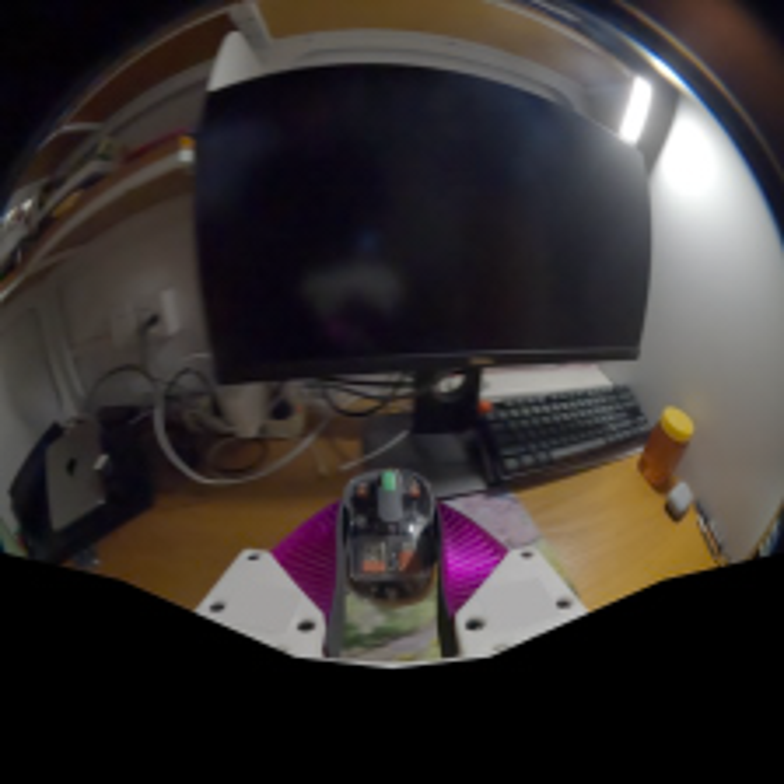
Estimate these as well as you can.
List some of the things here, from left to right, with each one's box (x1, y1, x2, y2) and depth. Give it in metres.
- white wall outlet: [136, 287, 182, 340]; 0.436 m
- black computer monitor: [196, 63, 651, 385]; 0.230 m
- mouse pad: [340, 581, 441, 662]; 0.229 m
- black keyboard: [480, 385, 651, 483]; 0.400 m

